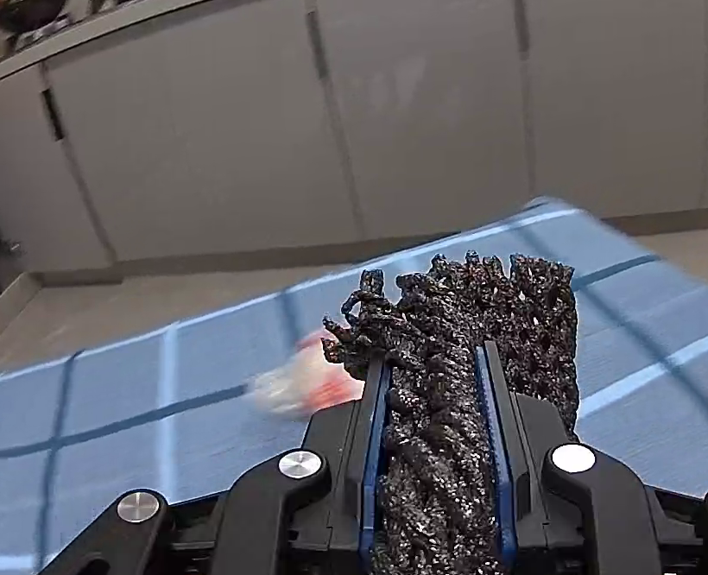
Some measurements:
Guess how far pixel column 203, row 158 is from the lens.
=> It's 127 cm away.
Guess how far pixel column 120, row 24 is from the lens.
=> It's 108 cm away.
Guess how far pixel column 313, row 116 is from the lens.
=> It's 115 cm away.
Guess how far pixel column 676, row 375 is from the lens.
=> It's 28 cm away.
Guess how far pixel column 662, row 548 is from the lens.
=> It's 6 cm away.
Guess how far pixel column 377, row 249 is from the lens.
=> It's 133 cm away.
